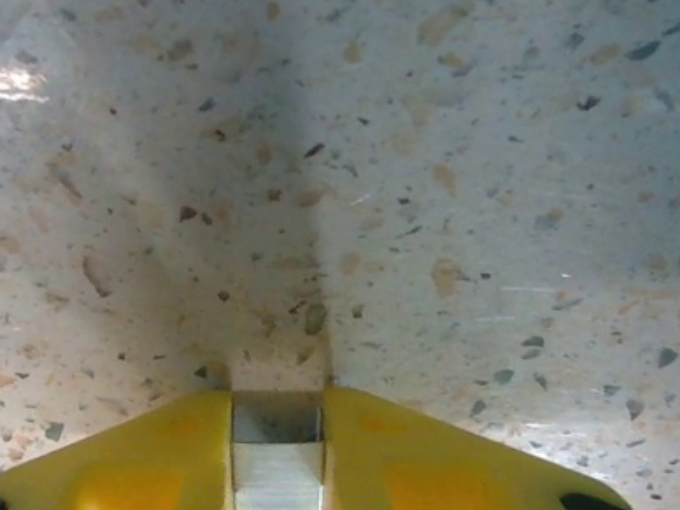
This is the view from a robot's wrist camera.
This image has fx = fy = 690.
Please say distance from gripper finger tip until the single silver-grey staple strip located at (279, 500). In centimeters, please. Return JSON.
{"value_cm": 1.1}
